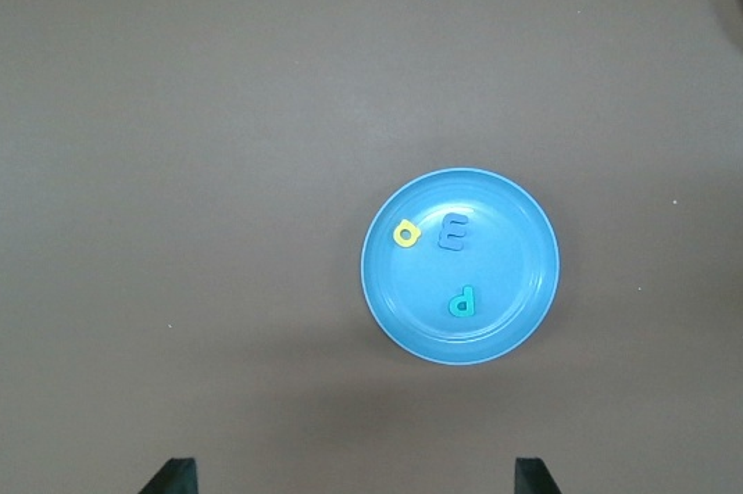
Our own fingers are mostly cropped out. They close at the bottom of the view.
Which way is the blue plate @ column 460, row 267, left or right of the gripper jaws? right
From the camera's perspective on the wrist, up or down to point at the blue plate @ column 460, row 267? up
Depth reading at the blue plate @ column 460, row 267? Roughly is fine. approx. 552 millimeters
